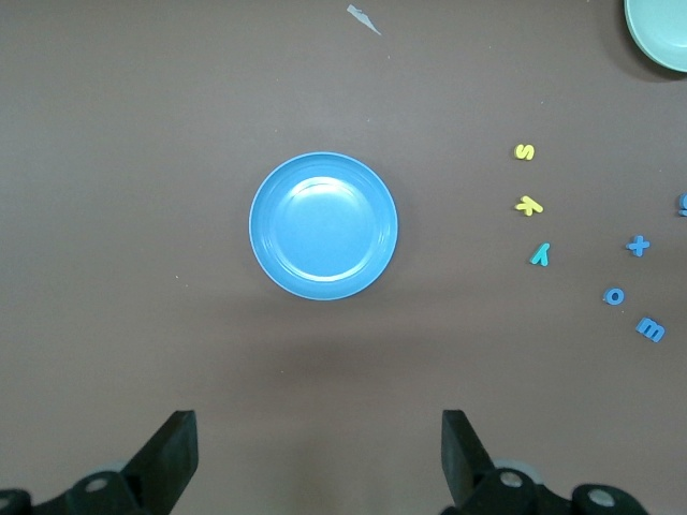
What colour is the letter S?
The letter S is yellow.
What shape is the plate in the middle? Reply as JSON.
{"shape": "circle"}
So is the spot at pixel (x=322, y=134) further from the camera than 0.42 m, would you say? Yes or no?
yes
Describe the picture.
A blue plate sits on a grey-brown surface with small colourful letters and symbols to its right, part of a pale turquoise dish in the top corner, and two dark gripper fingers at the bottom.
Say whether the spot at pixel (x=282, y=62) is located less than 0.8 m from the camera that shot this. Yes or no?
yes
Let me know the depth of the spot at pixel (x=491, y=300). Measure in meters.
approximately 0.597 m
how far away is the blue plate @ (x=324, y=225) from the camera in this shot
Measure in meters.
approximately 0.571 m
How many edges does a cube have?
A cube has twelve edges.
